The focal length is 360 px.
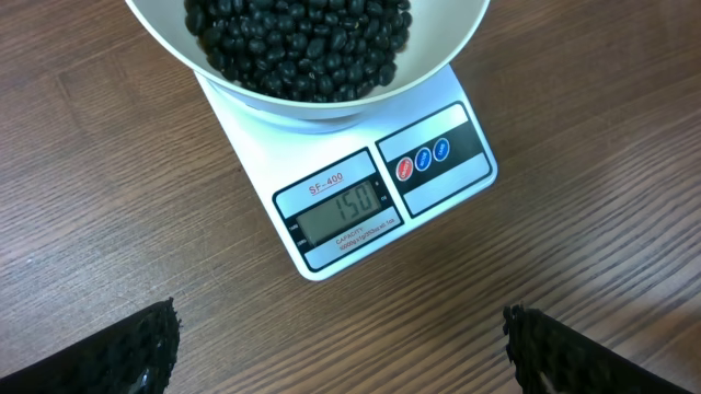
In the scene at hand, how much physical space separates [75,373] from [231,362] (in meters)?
0.182

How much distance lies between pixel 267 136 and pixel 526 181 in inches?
7.50

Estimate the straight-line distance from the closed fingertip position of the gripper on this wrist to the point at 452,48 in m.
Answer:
0.125

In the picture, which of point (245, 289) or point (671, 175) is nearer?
point (245, 289)

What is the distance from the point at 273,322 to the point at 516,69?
25.7 centimetres

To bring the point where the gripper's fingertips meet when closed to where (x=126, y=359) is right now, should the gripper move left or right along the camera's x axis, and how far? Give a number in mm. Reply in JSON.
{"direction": "left", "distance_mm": 46}

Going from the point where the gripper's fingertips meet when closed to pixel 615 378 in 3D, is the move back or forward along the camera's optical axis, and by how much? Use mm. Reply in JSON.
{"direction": "back", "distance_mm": 32}

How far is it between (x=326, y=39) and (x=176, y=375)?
0.221m

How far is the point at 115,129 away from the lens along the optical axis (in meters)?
0.226

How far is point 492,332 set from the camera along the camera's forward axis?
0.828ft

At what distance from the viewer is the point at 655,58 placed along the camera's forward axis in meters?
0.293

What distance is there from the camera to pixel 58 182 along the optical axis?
0.218 metres

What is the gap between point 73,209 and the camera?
0.218 m

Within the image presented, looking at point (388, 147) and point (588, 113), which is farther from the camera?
point (588, 113)

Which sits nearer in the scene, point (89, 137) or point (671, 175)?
point (89, 137)

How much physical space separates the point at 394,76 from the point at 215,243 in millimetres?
152

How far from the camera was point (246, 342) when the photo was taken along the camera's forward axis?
0.745 ft

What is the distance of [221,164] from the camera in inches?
9.20

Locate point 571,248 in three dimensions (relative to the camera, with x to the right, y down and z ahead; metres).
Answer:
(0.166, 0.039, 0.267)

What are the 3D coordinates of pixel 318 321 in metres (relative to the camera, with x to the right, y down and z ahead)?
(-0.022, 0.082, 0.235)

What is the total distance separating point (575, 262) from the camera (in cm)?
26.7

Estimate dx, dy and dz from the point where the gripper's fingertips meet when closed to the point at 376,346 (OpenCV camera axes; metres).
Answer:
(0.018, 0.067, 0.144)

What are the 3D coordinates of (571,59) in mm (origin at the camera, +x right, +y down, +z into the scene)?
(175, -110, 281)

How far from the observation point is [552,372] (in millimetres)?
81
